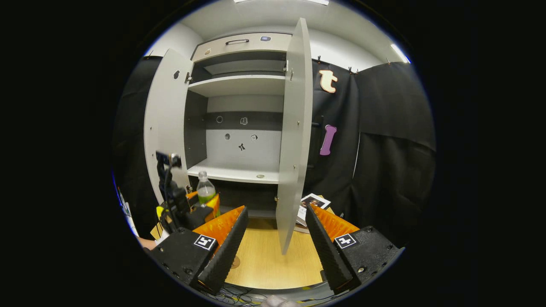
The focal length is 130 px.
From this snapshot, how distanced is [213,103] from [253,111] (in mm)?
272

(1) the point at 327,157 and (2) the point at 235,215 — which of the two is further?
(1) the point at 327,157

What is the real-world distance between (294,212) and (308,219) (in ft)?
0.442

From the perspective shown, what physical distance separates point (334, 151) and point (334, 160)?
0.338ft

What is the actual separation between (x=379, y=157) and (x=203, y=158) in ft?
4.329

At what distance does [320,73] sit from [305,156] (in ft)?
3.791

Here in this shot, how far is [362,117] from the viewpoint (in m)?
0.915

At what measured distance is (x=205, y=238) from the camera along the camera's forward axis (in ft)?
0.223

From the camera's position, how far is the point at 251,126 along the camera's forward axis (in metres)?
0.714

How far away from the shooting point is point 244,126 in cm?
71.1

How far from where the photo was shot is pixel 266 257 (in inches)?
15.50

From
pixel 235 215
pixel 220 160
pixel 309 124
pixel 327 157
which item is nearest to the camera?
pixel 235 215

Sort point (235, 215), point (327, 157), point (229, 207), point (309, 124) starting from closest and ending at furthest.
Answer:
point (235, 215), point (309, 124), point (229, 207), point (327, 157)

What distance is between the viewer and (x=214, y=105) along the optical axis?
2.148ft

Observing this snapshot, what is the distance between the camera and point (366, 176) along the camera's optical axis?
0.939 m

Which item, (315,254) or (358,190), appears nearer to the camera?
(315,254)

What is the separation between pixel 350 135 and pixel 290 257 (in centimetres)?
117.2

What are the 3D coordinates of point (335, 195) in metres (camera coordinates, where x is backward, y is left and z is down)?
(-1.188, -0.640, 0.378)

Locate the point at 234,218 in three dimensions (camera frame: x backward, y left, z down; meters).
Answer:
(-0.120, 0.041, 0.066)

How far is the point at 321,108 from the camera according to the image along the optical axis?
3.048 ft

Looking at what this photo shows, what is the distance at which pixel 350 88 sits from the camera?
86.5 cm

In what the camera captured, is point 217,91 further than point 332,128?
No

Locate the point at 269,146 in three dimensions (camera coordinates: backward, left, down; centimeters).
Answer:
(-76.2, 2.3, -11.6)
